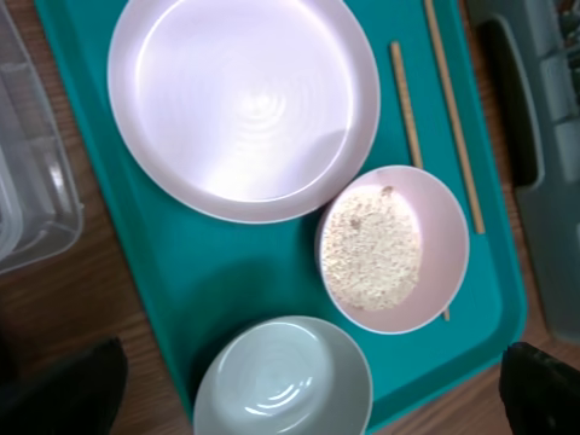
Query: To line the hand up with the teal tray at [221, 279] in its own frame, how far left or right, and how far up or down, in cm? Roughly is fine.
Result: Left by 7 centimetres; down by 9 centimetres
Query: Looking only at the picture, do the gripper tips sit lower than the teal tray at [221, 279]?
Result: Yes
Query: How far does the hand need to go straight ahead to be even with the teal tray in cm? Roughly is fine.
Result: 17 centimetres
